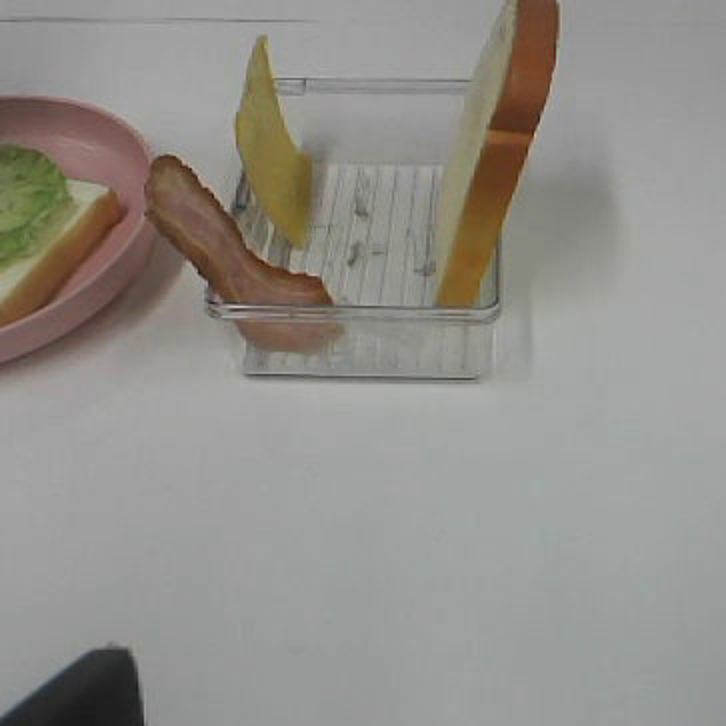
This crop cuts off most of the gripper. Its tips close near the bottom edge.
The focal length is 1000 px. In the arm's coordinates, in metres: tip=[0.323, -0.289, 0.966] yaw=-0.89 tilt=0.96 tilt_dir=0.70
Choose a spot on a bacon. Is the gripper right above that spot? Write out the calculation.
Bacon: at (183, 209)
Spot straight below the gripper: below the image
Error right in the image ≈ -0.113 m
Error up in the image ≈ 0.283 m
Image right, in the arm's axes = (cos(yaw), sin(yaw)) = (cos(-0.89), sin(-0.89)) = (0.629, -0.777)
Image up, in the arm's axes = (-sin(yaw), cos(yaw)) = (0.777, 0.629)
Move = error right * image right + error up * image up = -0.113 * (0.629, -0.777) + 0.283 * (0.777, 0.629) = (0.149, 0.266) m
Goal = tip + move = (0.323, -0.289) + (0.149, 0.266) = (0.472, -0.023) m
Length of the move = sqrt(0.149^2 + 0.266^2) = 0.305 m
Lined up (within 0.02 m)? 0.305 >= 0.02, so no
